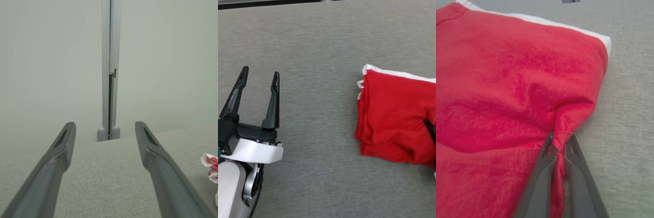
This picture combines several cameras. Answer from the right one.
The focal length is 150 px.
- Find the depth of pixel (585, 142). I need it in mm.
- roughly 92 mm
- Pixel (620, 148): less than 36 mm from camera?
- nope
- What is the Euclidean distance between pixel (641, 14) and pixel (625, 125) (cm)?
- roughly 15.9 cm
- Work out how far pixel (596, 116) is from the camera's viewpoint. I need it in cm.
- roughly 10.0 cm
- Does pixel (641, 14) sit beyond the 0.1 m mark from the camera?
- yep
